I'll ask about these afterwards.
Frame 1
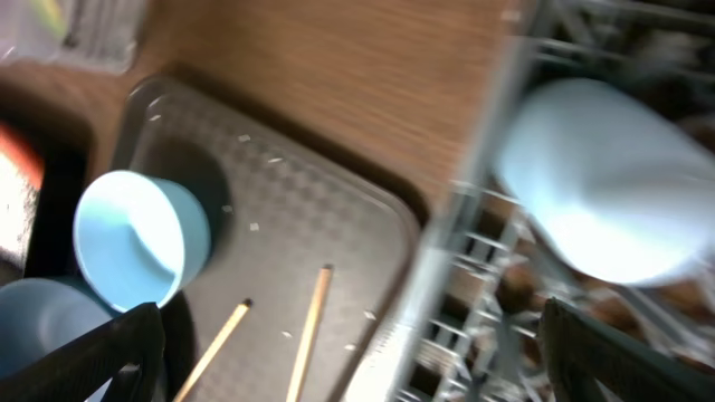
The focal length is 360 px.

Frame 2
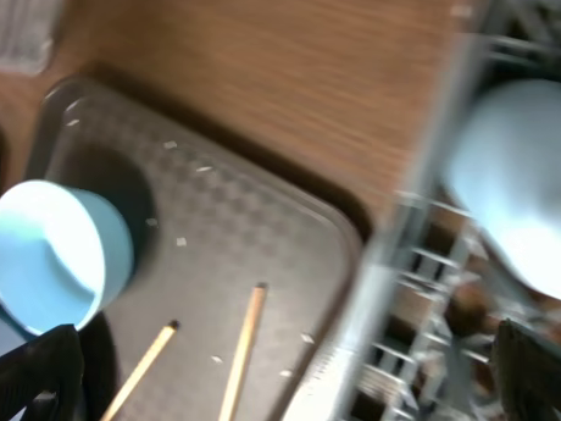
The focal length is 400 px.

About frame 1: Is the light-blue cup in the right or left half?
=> left
